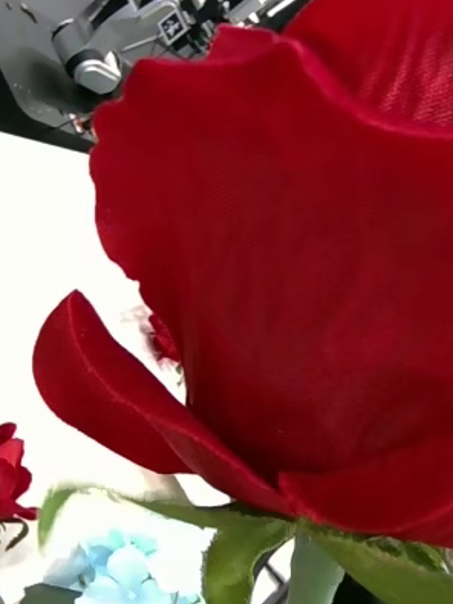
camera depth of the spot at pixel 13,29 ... 224.1 cm.
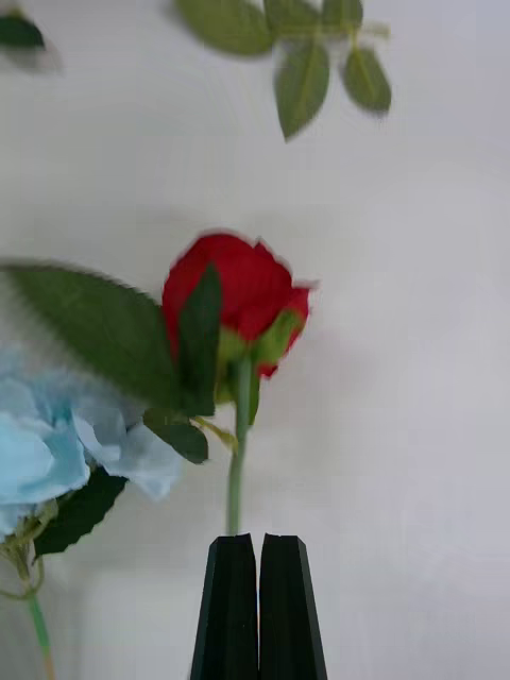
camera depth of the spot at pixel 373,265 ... 25.6 cm.
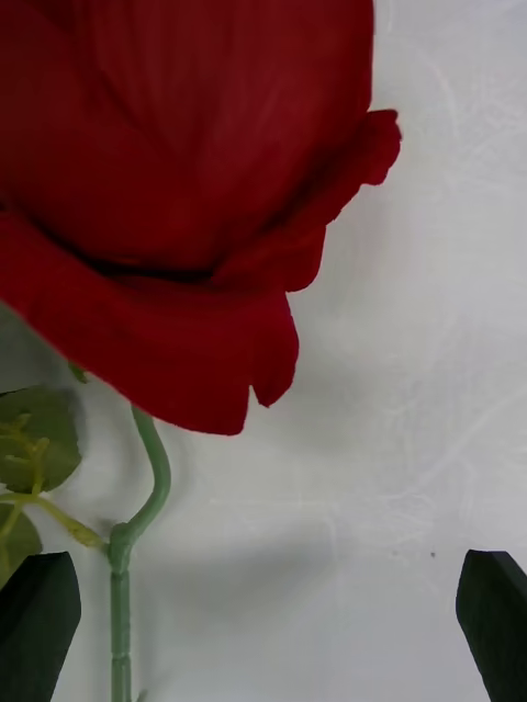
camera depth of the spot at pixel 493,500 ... 14.0 cm.
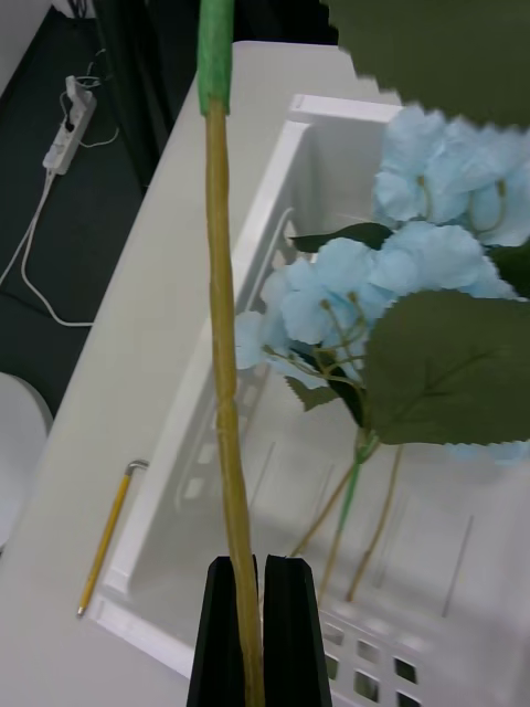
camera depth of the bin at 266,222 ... 29.6 cm.
